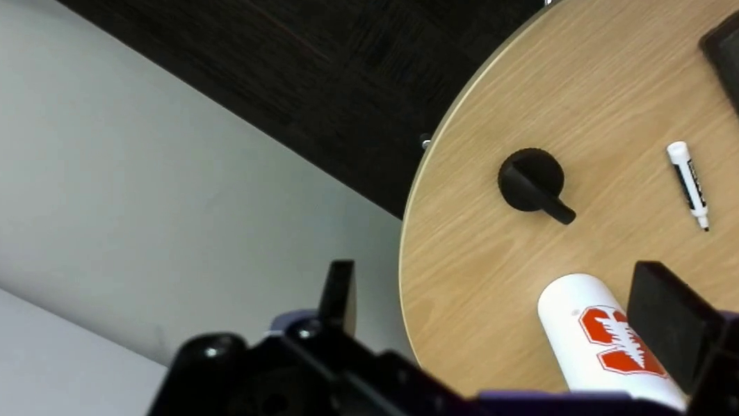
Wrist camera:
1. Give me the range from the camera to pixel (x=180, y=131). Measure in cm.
97.9 centimetres
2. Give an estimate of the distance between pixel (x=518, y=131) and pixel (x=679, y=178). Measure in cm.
18.8 centimetres
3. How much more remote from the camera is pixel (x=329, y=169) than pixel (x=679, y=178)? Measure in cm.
78.5 centimetres
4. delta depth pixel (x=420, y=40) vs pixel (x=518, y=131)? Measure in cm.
65.2 centimetres
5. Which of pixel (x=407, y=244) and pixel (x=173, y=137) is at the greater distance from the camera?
pixel (x=173, y=137)
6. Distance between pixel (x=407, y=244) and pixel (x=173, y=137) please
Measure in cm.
55.0 centimetres
